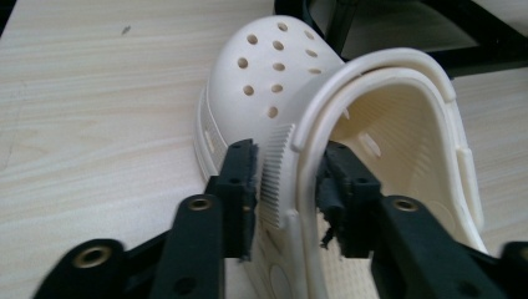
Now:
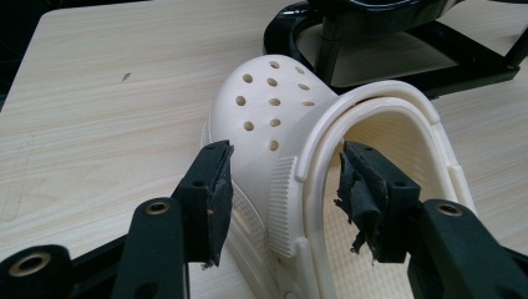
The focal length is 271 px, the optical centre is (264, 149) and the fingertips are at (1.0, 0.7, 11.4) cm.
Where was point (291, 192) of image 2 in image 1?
[285, 161]
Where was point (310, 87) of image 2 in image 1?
[318, 54]
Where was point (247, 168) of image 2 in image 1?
[243, 134]
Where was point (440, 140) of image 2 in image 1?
[452, 120]
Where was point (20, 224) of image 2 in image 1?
[10, 175]
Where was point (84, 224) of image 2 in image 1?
[74, 180]
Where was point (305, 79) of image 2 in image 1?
[314, 44]
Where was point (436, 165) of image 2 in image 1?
[444, 146]
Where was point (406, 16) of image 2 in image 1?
out of view
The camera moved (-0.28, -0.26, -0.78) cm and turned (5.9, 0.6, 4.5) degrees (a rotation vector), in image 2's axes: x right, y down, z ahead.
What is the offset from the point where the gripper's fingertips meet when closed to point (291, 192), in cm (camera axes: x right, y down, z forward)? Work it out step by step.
Same point in image 1: (285, 161)
Lens distortion: small
Corrected for the turn = (285, 161) rotated by (-5.9, -0.6, -4.5) degrees = (284, 188)
Shift in x = 284 − 291 = -7 px, too small to triangulate
Depth by eye ≈ 9.0 cm
Right of the camera = (x − centre x) × depth ÷ focal length = (291 − 264) × 9.0 ÷ 271 = 0.9 cm
Down from the camera = (y − centre y) × depth ÷ focal length = (192 − 149) × 9.0 ÷ 271 = 1.4 cm
Offset = (right, down, depth) − fingertips = (0.9, 1.4, 9.0) − (1.0, 0.7, 11.4) = (-0.1, 0.7, -2.4) cm
Would the fingertips close on that exact spot? yes
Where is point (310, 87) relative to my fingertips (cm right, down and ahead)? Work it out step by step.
Same point in image 1: (318, 54)
Lens distortion: small
Corrected for the turn = (318, 54) rotated by (-5.9, -0.6, -4.5) degrees = (307, 81)
Shift in y = 81 − 87 = -6 px, too small to triangulate
Depth by eye ≈ 18.5 cm
Right of the camera = (x − centre x) × depth ÷ focal length = (310 − 264) × 18.5 ÷ 271 = 3.1 cm
Down from the camera = (y − centre y) × depth ÷ focal length = (87 − 149) × 18.5 ÷ 271 = -4.2 cm
Offset = (right, down, depth) − fingertips = (3.1, -4.2, 18.5) − (1.0, 0.7, 11.4) = (2.1, -4.9, 7.1) cm
Would the fingertips close on that exact spot? no
